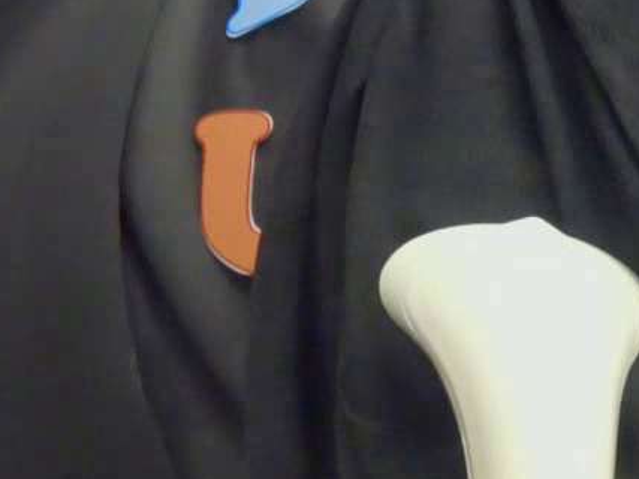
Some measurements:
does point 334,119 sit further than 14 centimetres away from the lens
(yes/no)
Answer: Yes
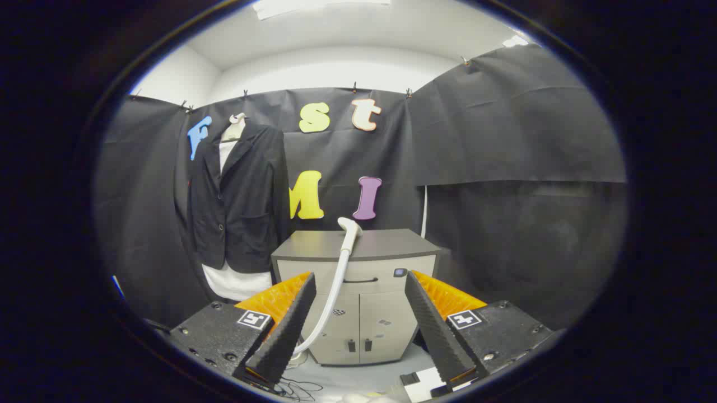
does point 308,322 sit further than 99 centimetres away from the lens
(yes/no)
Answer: No
